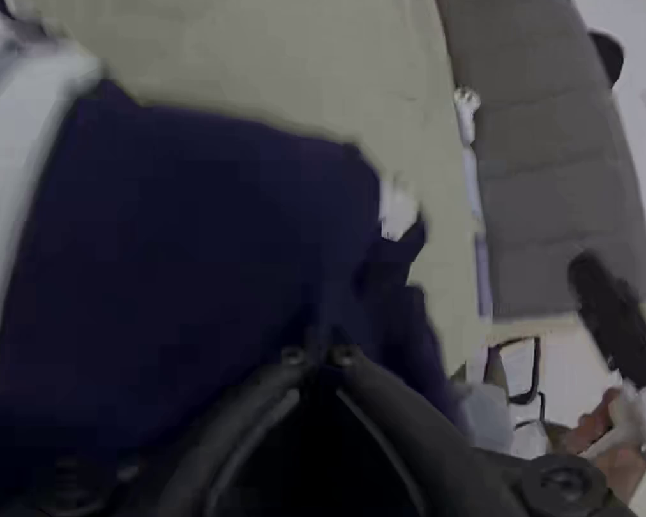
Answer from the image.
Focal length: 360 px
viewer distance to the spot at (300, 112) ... 24 cm
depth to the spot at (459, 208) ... 61 cm
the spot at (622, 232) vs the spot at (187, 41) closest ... The spot at (187, 41)
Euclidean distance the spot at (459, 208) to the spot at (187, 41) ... 56 cm
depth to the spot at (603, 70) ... 60 cm
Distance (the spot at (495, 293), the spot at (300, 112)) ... 66 cm
